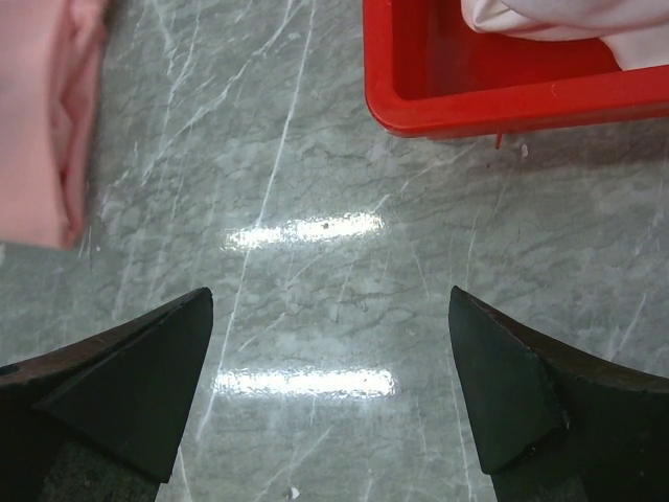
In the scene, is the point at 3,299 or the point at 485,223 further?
the point at 3,299

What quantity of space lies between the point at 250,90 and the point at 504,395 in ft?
0.89

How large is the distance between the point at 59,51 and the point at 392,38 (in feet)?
0.95

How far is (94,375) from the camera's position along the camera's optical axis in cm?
8.0

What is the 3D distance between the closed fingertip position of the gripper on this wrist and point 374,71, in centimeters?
10.6

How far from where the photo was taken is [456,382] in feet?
0.80

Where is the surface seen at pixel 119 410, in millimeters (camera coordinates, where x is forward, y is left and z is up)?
(89, 49, -35)

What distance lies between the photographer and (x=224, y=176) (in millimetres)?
301

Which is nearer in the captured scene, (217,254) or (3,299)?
(217,254)

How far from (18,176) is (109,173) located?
69 millimetres

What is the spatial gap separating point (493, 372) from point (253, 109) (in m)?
0.25

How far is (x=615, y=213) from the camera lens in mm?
221

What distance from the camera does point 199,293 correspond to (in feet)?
0.46

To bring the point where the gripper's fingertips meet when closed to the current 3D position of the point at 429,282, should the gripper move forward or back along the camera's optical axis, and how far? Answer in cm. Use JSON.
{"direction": "forward", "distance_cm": 10.2}

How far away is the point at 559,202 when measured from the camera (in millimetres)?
230

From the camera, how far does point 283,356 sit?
280 mm

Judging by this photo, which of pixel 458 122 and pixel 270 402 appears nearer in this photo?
pixel 458 122

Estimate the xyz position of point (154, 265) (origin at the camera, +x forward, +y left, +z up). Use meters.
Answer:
(0.318, 0.147, -0.012)

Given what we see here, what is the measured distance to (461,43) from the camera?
248mm

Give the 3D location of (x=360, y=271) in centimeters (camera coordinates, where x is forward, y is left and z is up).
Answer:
(26.5, -1.1, -1.4)

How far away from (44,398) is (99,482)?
28mm

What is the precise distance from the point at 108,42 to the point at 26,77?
6.9 centimetres

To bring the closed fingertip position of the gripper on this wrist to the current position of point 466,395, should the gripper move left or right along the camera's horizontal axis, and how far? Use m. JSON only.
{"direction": "right", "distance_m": 0.044}

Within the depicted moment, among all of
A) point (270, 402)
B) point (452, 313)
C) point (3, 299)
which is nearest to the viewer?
point (452, 313)

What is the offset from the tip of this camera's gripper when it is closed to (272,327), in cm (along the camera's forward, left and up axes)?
(13.5, 4.3, -3.6)

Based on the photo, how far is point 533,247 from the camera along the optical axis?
0.765 ft

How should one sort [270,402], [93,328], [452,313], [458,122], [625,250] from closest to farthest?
[452,313]
[458,122]
[625,250]
[270,402]
[93,328]
